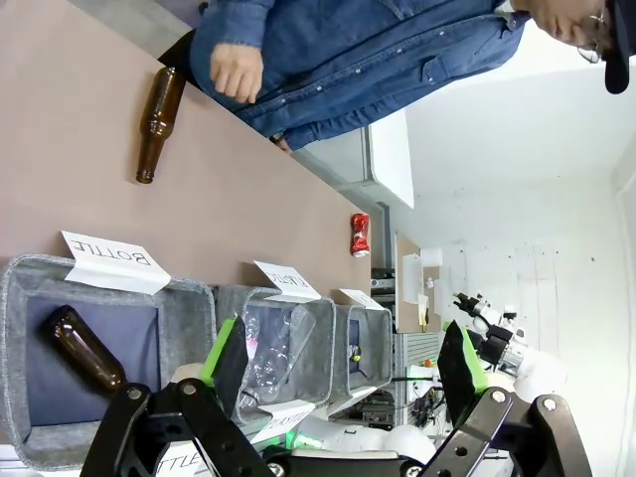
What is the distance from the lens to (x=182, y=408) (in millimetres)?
88

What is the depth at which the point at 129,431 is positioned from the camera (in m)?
0.076

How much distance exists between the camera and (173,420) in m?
0.088

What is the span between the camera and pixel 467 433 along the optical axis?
3.21 inches

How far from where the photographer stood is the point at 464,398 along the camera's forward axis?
10.8cm

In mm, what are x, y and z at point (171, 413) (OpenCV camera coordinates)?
(-43, 44, 88)

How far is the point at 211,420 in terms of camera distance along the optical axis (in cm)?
8.5

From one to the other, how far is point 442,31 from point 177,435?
2.164ft

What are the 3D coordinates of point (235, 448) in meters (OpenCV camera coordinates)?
(-0.022, 0.047, 0.078)

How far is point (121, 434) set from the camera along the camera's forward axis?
2.91 inches

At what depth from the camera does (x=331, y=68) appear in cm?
60.6
